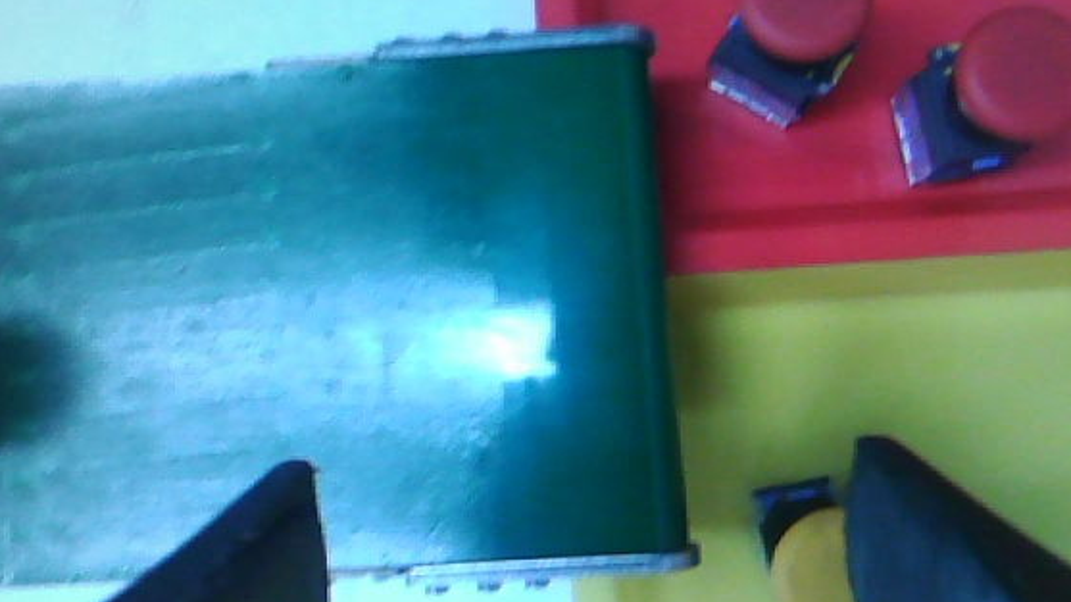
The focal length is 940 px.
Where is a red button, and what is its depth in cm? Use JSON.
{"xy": [1025, 66], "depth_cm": 26.3}
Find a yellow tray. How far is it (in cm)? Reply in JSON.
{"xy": [1037, 374], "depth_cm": 33.1}
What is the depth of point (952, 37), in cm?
34.2
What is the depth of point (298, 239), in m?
0.272
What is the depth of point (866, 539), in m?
0.108
